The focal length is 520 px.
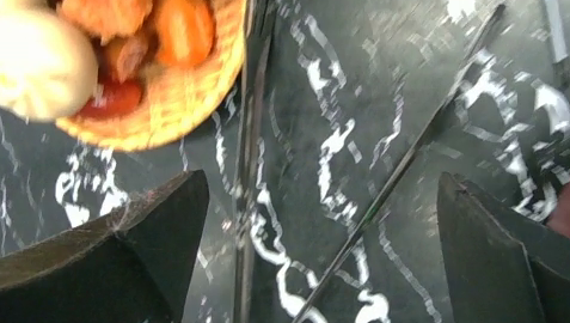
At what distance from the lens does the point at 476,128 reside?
0.263m

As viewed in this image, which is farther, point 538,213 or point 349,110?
point 349,110

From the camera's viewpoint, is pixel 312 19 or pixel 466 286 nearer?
pixel 466 286

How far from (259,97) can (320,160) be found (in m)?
0.052

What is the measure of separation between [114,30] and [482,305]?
0.232 metres

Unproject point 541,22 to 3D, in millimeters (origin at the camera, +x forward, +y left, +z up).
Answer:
(241, -128, 69)

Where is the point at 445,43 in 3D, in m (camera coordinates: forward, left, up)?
(0.261, -0.084, 0.062)

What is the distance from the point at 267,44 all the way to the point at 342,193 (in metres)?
0.095

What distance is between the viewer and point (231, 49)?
285mm

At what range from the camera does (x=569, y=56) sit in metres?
0.238

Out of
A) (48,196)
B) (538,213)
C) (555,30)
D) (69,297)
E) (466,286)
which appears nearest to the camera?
(69,297)

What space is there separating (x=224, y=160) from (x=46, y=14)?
123mm

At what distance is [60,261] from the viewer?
0.088 metres

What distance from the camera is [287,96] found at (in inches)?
11.83

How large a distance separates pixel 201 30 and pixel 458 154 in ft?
0.505

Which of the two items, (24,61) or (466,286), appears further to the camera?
(24,61)

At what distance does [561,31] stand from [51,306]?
0.244m

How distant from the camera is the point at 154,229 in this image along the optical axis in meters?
0.114

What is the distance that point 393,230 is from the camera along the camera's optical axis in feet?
0.951

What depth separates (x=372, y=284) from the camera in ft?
0.986

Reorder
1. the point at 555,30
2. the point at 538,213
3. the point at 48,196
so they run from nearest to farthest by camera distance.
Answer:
the point at 555,30, the point at 538,213, the point at 48,196

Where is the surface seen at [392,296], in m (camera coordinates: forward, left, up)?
(0.297, -0.062, -0.077)

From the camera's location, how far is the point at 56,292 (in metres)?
0.078
